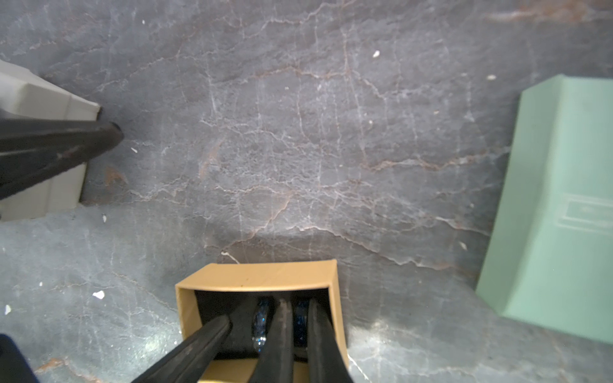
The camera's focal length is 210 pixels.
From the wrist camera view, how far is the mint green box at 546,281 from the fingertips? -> 9.0 cm from the fingertips.
